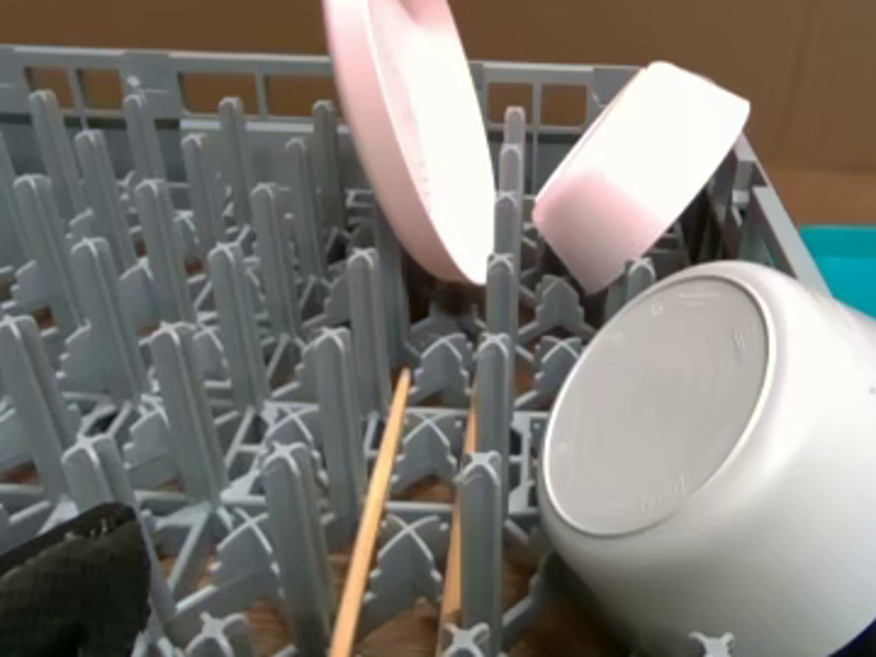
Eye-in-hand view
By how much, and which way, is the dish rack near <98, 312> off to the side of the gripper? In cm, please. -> 17.9 centimeters left
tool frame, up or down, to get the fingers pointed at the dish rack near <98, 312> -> down
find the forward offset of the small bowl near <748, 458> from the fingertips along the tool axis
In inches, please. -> about 2.8 inches
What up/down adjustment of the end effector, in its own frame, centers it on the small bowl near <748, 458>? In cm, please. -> 4.4 centimeters down
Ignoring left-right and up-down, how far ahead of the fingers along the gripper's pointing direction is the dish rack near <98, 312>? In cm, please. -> about 21.5 centimeters
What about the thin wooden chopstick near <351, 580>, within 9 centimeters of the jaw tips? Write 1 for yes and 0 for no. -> 0
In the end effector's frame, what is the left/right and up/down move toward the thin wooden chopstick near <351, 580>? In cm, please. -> 5.7 centimeters left, 13.2 centimeters down
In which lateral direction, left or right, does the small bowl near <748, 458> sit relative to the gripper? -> right
